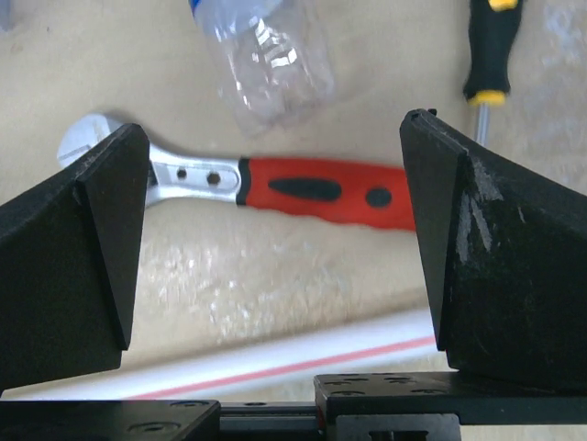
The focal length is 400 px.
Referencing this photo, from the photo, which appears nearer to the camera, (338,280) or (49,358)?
(49,358)

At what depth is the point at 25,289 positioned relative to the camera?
0.247 ft

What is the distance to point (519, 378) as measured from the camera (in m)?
0.084

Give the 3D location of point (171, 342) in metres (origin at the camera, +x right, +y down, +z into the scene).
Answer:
(-0.077, 0.077, 0.246)

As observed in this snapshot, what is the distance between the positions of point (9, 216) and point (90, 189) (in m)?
0.020

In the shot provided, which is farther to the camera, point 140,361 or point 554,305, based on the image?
point 140,361

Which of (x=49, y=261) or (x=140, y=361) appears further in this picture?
(x=140, y=361)

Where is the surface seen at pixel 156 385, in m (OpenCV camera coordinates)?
(-0.084, 0.100, 0.235)

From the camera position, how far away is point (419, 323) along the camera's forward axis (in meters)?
0.237

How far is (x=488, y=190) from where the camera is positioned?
0.086 m

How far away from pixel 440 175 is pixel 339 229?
0.519 ft

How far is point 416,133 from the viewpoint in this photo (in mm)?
118

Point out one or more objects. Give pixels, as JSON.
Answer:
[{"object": "crumpled clear bottle", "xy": [271, 50]}, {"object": "red-handled wrench", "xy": [312, 188]}, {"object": "screwdriver", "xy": [493, 46]}]

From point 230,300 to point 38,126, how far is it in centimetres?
20.1

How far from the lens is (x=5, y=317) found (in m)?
0.071

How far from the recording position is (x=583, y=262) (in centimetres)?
6.5

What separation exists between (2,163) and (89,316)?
0.866ft

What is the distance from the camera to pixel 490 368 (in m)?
0.093
